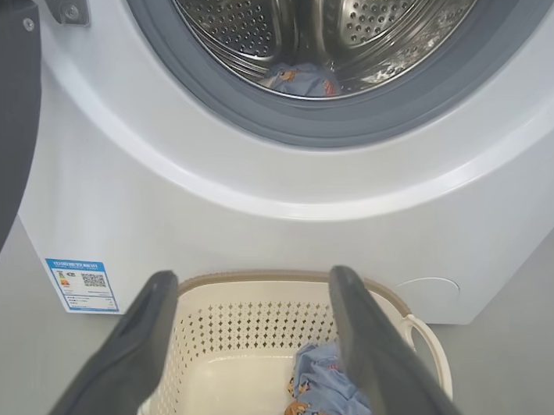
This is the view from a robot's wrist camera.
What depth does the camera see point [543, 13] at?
29.2 cm
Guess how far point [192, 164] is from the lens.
37.1 cm
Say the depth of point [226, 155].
36.8 cm
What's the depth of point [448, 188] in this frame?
38.9 cm
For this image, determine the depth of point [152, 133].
34.5 cm
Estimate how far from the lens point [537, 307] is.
62.9 cm
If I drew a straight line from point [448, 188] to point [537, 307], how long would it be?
39.2 cm
